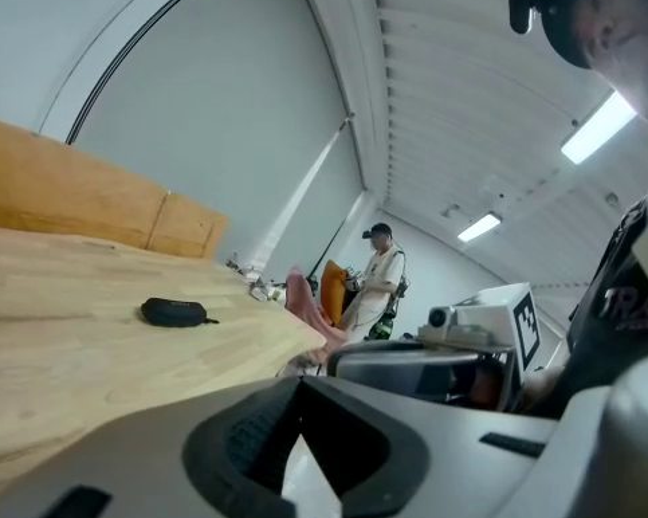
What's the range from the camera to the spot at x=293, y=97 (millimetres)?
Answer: roughly 1257 millimetres
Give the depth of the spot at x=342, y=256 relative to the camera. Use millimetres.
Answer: roughly 3860 millimetres
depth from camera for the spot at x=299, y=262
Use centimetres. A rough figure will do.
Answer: roughly 290 centimetres
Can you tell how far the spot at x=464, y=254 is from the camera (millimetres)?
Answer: roughly 3876 millimetres
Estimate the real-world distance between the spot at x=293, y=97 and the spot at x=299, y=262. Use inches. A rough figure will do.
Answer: roughly 81 inches
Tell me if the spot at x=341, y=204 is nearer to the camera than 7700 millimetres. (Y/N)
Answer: Y
